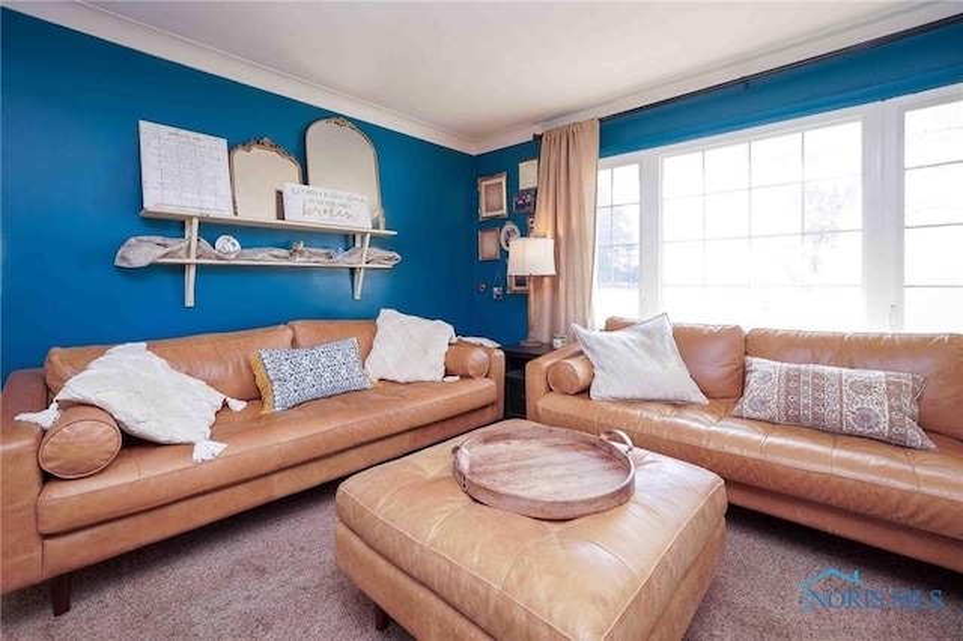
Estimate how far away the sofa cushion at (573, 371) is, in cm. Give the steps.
Edge pixels: (546, 374), (594, 374)
Physical span ≈ 26.4 cm
Span in the image = 594 - 546 = 48 px
Focal length ≈ 430 px
Depth = focal length * physical span / span in the image = 430 * 26.4 / 48 = 236.5 cm
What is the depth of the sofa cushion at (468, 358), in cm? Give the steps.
Edge pixels: (445, 360), (491, 360)
Physical span ≈ 30.0 cm
Span in the image = 491 - 445 = 46 px
Depth = focal length * physical span / span in the image = 430 * 30.0 / 46 = 280.4 cm
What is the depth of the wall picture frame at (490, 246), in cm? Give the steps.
Edge pixels: (489, 228), (489, 261)
Physical span ≈ 30.1 cm
Span in the image = 261 - 228 = 33 px
Depth = focal length * physical span / span in the image = 430 * 30.1 / 33 = 392.2 cm
